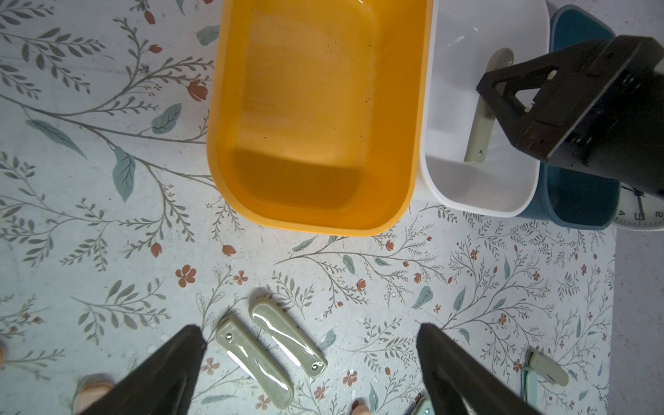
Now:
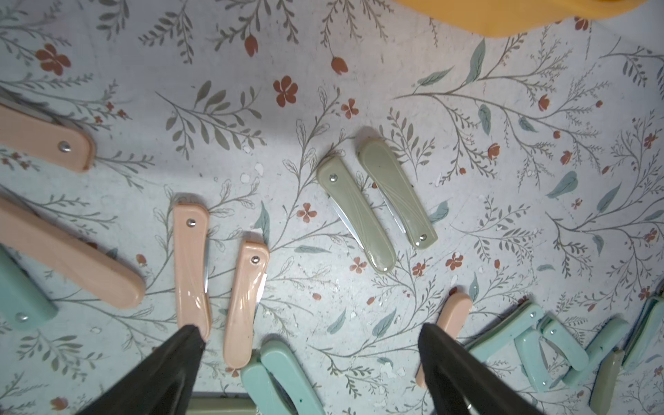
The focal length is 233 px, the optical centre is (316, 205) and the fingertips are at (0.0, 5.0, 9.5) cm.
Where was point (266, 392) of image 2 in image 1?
out of view
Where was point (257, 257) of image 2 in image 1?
out of view
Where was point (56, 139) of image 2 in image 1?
out of view
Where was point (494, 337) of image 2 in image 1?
out of view
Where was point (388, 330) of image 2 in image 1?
out of view
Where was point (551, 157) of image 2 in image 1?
[406, 280]
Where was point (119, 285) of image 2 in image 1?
out of view
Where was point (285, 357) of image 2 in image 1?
out of view
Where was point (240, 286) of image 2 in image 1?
out of view
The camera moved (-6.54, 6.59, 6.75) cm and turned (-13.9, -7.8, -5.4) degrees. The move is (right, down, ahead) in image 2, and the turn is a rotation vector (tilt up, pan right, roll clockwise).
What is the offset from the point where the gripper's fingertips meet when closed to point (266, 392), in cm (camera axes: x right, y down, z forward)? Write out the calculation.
Same point in image 1: out of view, so can't triangulate
Depth ≈ 20.2 cm
Right of the camera ≈ -4.3 cm
Down from the camera ≈ 15.2 cm
Offset = (right, down, depth) - fingertips = (-4.3, 15.2, 20.2) - (0.0, 5.0, 9.5) = (-4.3, 10.2, 10.7) cm
Between the fingers? no
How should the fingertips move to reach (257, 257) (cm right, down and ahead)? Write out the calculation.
Same point in image 1: out of view, so can't triangulate
Depth ≈ 16.9 cm
Right of the camera ≈ -4.2 cm
Down from the camera ≈ 3.5 cm
Offset = (right, down, depth) - fingertips = (-4.2, 3.5, 16.9) - (0.0, 5.0, 9.5) = (-4.2, -1.5, 7.4) cm
Between the fingers? no
